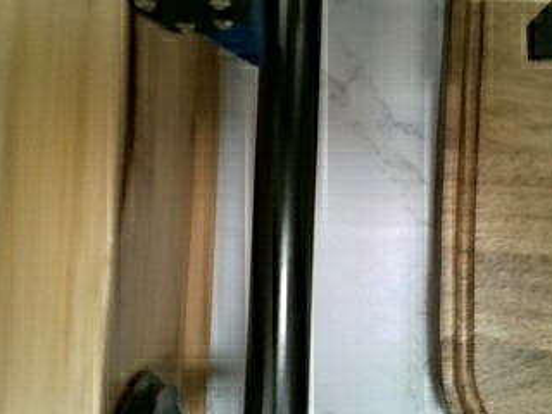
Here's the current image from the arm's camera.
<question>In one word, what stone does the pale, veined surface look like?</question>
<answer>Marble</answer>
<question>Relative to the camera, is pixel column 437, row 90 nearer than pixel column 299, row 23?</question>
<answer>No.</answer>
<question>From where this photo was taken, how far away is pixel column 235, row 304?</question>
<answer>258 mm.</answer>
<question>What's the depth to the point located at column 285, row 214?</question>
<answer>173 mm.</answer>
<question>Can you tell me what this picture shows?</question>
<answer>A shiny black bar runs down the middle of a close-up view, with pale wood on the left, a white marble-patterned surface behind it, and a grooved wooden board on the right.</answer>
<question>Can you tell how far pixel column 523, row 237 is from the camera?</question>
<answer>236 mm.</answer>
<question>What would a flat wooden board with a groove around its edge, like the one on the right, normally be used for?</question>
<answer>A board like that is normally used for cutting or serving food.</answer>
